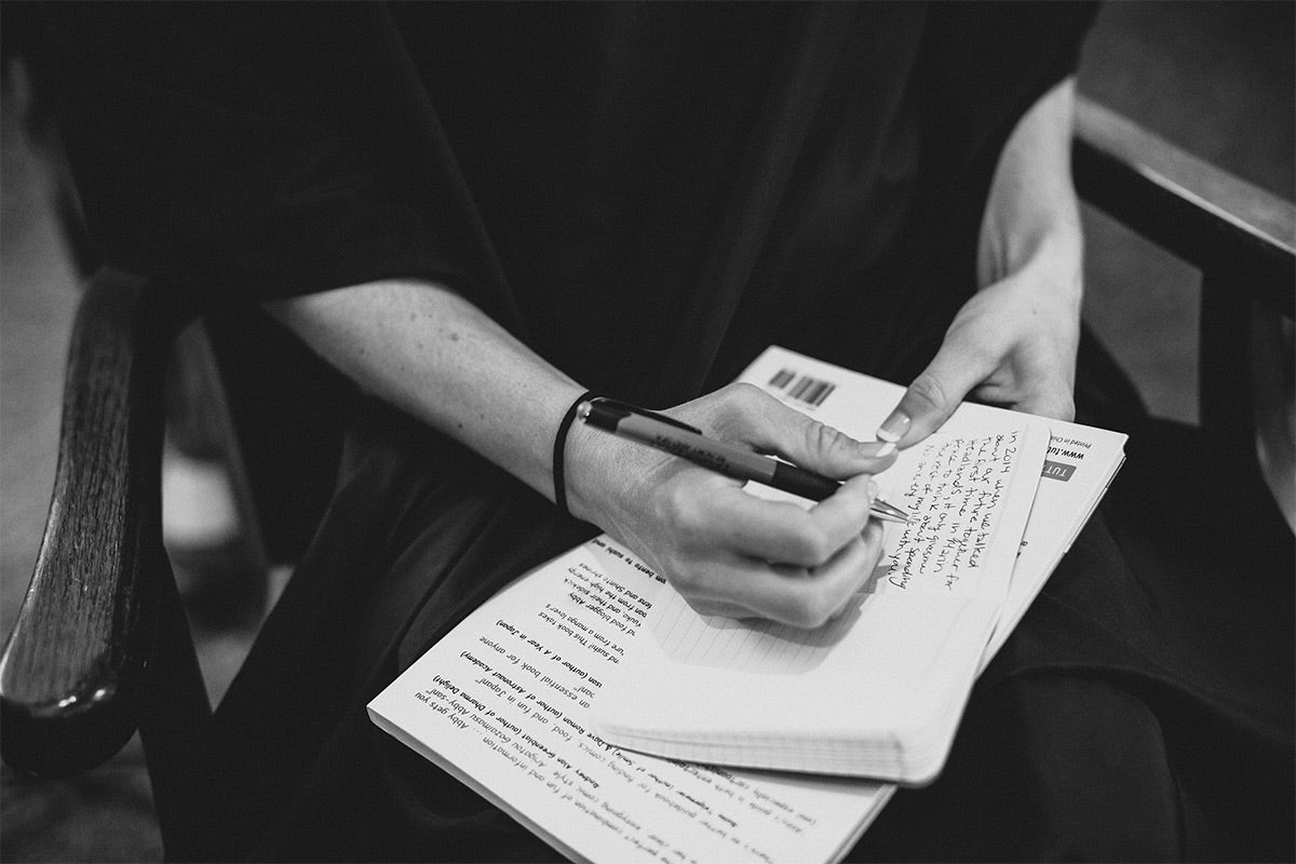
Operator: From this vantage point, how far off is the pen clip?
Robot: 51.1 centimeters
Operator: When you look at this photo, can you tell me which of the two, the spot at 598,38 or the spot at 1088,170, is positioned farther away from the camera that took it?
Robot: the spot at 1088,170
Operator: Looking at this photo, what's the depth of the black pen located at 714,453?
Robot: 50.7 centimeters
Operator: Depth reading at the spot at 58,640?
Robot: 47.8 centimeters
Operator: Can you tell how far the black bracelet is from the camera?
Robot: 57.5 centimeters
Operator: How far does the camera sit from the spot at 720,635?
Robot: 52.1 centimeters
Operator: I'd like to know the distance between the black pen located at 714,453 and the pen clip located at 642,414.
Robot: 3.1 centimeters
